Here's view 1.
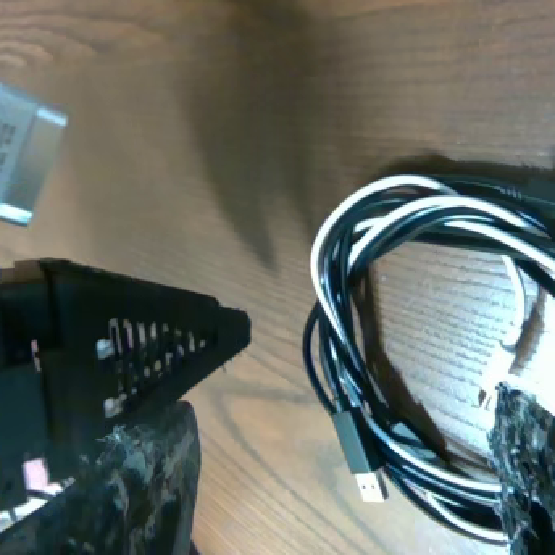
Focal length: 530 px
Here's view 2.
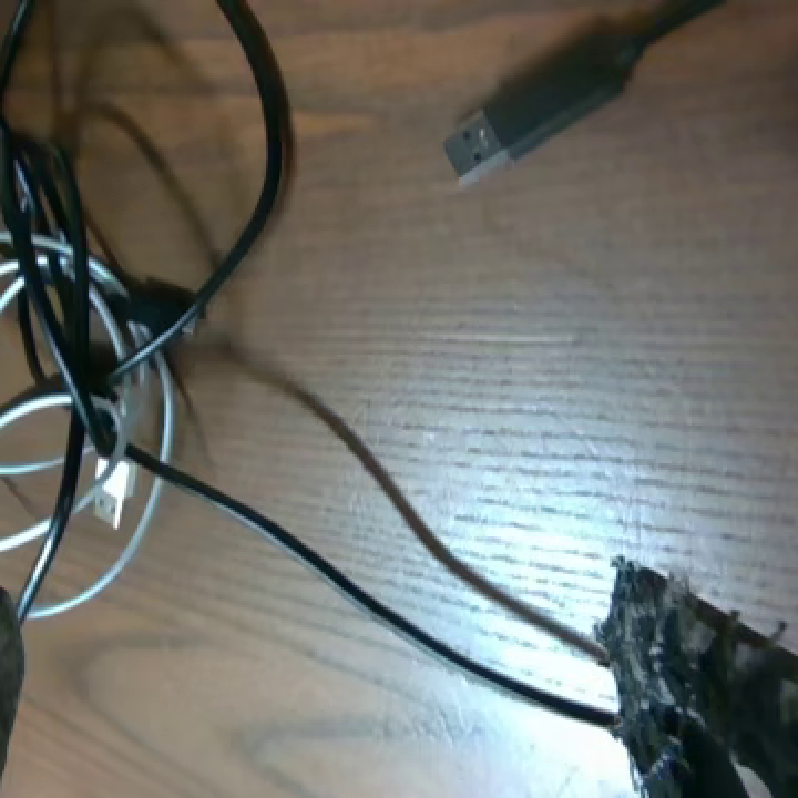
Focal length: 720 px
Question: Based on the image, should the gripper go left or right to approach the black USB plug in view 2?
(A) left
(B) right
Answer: (B)

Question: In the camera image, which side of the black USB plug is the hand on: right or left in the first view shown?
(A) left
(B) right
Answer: (A)

